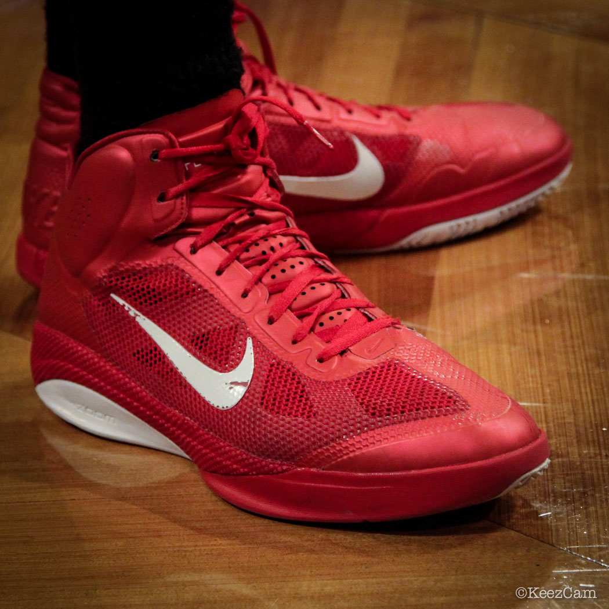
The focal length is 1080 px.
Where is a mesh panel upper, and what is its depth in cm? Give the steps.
Location: (273, 384)
Opposite edges: (84, 307), (447, 423)
Size in the image = √((447 - 84)² + (423 - 307)²) = 381 px
Real size ≈ 17.9 cm
Distance = focal length · real size / size in the image = 1080 · 17.9 / 381 = 50.7 cm
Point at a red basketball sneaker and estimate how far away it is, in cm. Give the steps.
Location: (345, 179)
Opposite edges: (29, 162), (567, 166)
Size in the image = √((567 - 29)² + (166 - 162)²) = 538 px
Real size ≈ 33.8 cm
Distance = focal length · real size / size in the image = 1080 · 33.8 / 538 = 67.9 cm
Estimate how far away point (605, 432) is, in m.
0.55
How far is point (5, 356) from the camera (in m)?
0.62
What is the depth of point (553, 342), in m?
0.61
